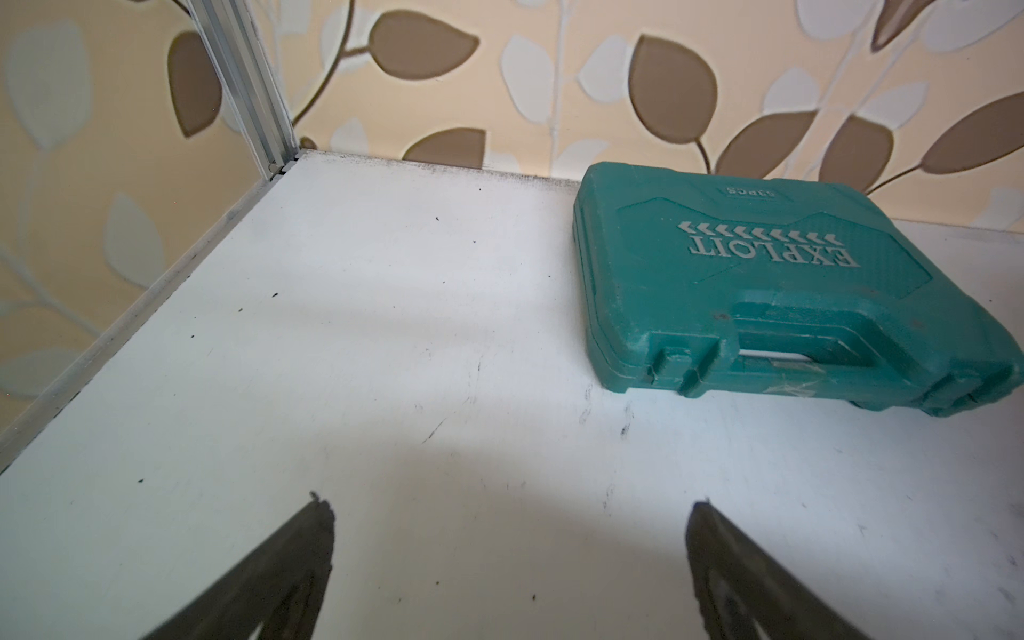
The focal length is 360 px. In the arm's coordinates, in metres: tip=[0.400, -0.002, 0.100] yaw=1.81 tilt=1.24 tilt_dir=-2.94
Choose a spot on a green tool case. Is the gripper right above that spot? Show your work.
Green tool case: pixel (755, 285)
Going straight down, the gripper lands at: (492, 588)
Gap right in the picture: about 0.154 m
Gap up in the picture: about 0.135 m
Picture right, in the arm's axes = (cos(yaw), sin(yaw)) = (cos(1.81), sin(1.81)) = (-0.237, 0.972)
Picture up, in the arm's axes = (-sin(yaw), cos(yaw)) = (-0.972, -0.237)
Move = gap right * picture right + gap up * picture up = 0.154 * (-0.237, 0.972) + 0.135 * (-0.972, -0.237) = (-0.168, 0.118) m
New position = tip + move = (0.400, -0.002) + (-0.168, 0.118) = (0.232, 0.116) m
Distance to move = sqrt((-0.168)^2 + 0.118^2) = 0.205 m
Lined up (within 0.02 m)? 0.205 >= 0.02, so no
